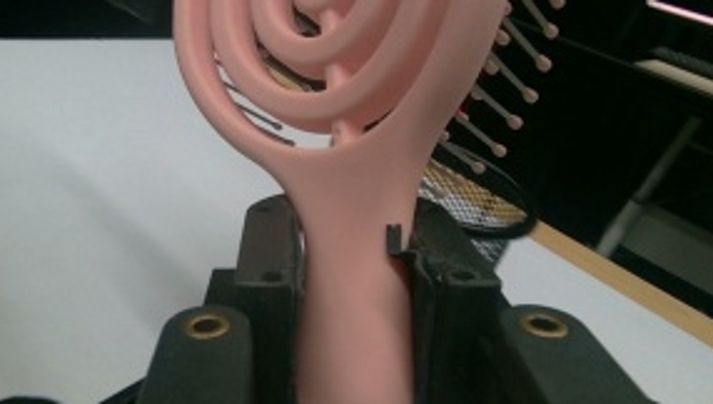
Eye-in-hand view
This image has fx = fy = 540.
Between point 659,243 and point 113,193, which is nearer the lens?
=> Point 113,193
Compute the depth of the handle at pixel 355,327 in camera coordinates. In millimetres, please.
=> 79 millimetres
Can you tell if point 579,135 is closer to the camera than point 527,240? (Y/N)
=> N
